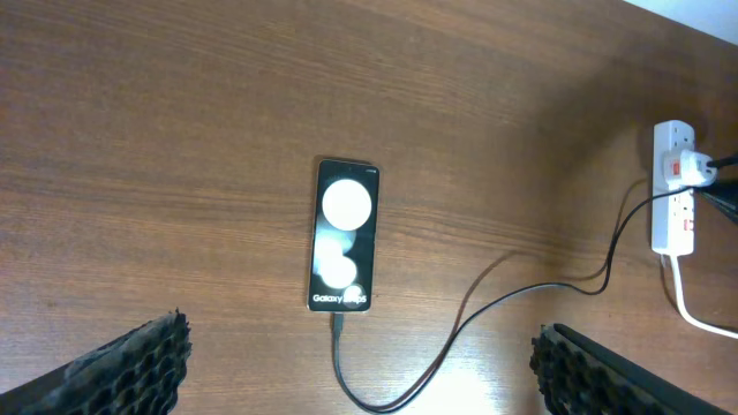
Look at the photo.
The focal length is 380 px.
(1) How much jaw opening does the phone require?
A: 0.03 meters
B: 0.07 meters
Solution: B
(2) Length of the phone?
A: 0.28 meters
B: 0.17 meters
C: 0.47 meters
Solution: B
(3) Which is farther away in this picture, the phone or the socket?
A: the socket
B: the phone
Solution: A
